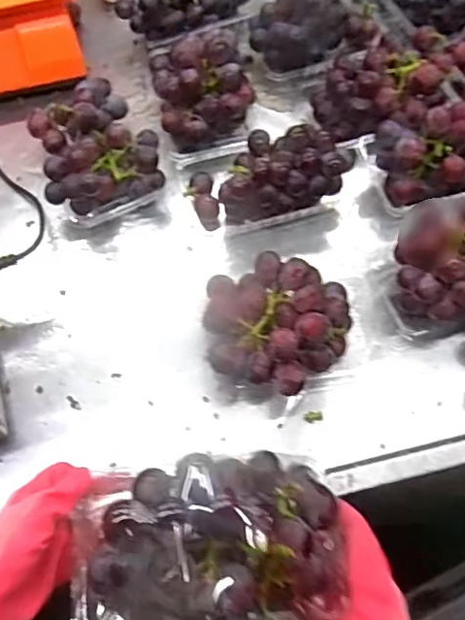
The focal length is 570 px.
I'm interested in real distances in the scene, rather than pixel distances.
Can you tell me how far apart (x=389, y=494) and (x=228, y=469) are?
91.1 cm

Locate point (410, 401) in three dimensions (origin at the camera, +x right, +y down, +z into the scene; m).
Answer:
(0.175, 0.091, 0.575)

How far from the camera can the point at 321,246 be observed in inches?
27.55

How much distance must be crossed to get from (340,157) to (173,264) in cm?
21.7

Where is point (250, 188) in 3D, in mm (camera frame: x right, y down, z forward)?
(19, -128, 605)

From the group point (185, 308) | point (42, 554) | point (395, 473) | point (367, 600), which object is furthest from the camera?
point (185, 308)

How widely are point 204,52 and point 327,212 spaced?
0.242 meters

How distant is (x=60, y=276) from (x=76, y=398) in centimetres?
15.0

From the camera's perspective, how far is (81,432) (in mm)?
558

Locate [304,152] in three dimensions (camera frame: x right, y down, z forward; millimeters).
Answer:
(75, -165, 604)

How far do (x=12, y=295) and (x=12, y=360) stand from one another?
0.074 metres

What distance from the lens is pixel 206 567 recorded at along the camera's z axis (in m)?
0.351

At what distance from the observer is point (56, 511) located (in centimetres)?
37.4

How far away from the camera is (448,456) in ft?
1.723

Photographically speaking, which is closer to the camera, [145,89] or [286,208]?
[286,208]

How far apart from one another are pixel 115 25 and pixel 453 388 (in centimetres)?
66.9

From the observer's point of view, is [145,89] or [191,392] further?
[145,89]

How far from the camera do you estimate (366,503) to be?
1.196 meters

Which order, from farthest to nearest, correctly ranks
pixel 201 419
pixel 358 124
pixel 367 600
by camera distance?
pixel 358 124 → pixel 201 419 → pixel 367 600

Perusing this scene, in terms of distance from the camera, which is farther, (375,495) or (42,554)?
(375,495)

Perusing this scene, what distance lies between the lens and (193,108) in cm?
67.0

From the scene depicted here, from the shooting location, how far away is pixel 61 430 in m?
0.558

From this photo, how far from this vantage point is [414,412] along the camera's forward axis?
56.8cm
